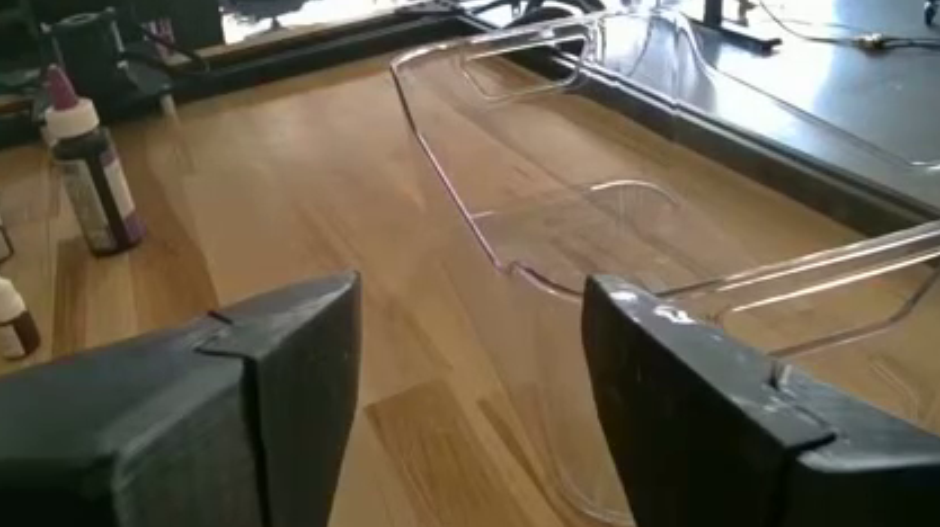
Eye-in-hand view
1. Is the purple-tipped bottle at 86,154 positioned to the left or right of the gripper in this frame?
Left.
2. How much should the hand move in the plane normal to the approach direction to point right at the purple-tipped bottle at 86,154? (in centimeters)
Left by 20.5cm; down by 8.2cm.
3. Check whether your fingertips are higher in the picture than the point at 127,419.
Yes.
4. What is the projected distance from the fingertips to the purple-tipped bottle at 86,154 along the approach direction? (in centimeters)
31.1cm.
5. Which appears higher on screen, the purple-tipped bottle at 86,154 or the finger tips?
The purple-tipped bottle at 86,154.
